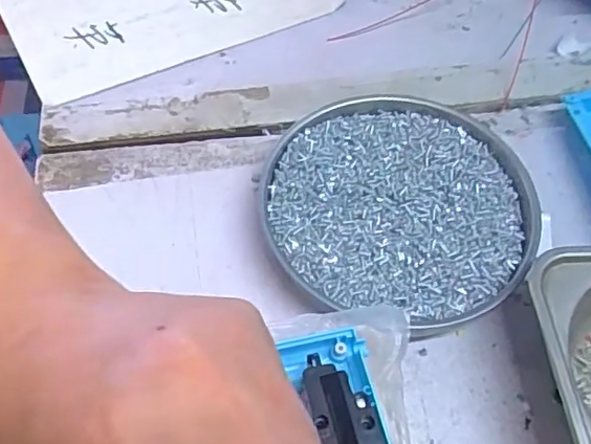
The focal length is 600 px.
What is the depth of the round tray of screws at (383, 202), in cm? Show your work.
Edges: (259, 217), (540, 217)
Physical size ≈ 14.5 cm
Size in pixels = 540 − 259 = 281 px
Distance from the camera = focal length × physical size / size in pixels = 600 × 14.5 / 281 = 31.0 cm
